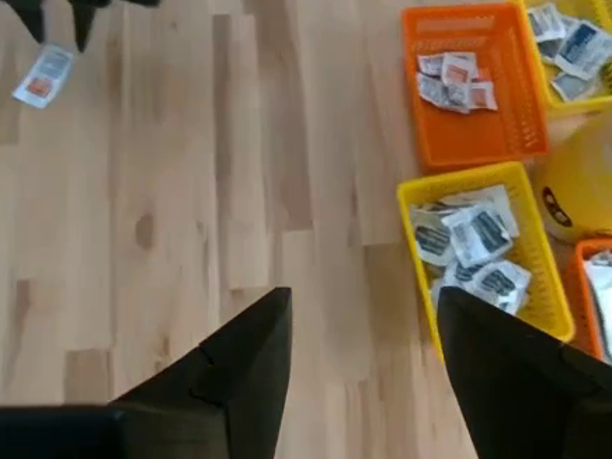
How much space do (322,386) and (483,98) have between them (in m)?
0.319

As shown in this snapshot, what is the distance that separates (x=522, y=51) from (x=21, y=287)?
498 millimetres

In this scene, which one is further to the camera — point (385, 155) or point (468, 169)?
point (385, 155)

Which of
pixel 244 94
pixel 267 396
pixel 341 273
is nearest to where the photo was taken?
pixel 267 396

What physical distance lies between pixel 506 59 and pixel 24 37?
47.4 cm

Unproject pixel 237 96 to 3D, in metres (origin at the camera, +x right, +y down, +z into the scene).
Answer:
(-0.066, -0.131, 0.448)

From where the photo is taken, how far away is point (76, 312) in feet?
1.327

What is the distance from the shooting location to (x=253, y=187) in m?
0.430

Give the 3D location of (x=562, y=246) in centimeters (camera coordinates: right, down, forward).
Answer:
(24.2, 1.6, 41.6)

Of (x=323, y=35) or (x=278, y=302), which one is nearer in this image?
(x=278, y=302)

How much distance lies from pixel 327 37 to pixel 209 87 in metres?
0.131

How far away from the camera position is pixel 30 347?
1.305 feet

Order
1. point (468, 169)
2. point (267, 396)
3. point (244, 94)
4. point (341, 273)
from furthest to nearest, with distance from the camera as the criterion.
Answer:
point (244, 94) > point (341, 273) > point (468, 169) > point (267, 396)

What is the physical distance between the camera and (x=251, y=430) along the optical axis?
71 millimetres

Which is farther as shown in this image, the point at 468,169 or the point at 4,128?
the point at 4,128

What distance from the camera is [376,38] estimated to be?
0.464 meters

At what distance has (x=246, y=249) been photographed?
0.418 m

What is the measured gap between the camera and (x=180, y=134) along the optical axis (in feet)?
1.440

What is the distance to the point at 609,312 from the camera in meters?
0.356

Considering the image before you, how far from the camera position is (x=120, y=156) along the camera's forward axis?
0.433 meters

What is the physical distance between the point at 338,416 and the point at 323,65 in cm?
33.4

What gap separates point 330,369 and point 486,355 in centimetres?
33.6

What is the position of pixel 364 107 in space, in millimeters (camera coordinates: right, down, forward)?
(58, -122, 448)
